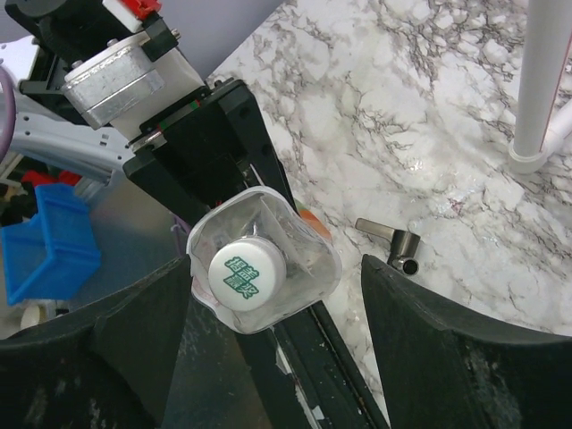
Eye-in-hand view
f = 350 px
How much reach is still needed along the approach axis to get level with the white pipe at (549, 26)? Around 12.2 cm forward.
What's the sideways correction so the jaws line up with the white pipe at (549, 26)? 15.1 cm right, more or less.
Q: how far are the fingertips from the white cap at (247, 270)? Estimated at 1.4 cm.
